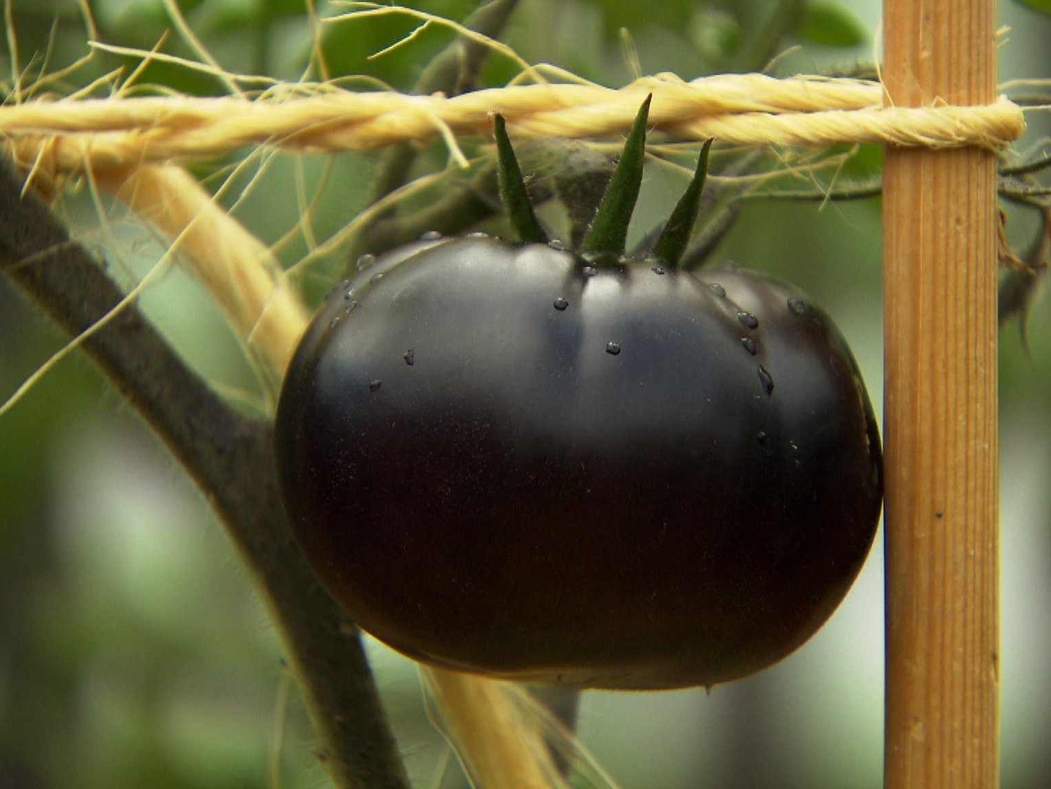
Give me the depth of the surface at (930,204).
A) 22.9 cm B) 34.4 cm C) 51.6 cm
A
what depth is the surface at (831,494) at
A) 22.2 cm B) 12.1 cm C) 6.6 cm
A
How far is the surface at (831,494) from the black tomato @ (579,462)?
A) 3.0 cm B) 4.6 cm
A
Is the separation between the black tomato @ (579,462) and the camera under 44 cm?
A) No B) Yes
B
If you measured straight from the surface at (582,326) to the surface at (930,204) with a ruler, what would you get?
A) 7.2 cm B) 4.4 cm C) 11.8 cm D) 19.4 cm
B
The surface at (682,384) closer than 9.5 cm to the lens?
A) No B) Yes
A
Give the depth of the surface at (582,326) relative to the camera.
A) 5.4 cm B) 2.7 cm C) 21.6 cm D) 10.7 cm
C
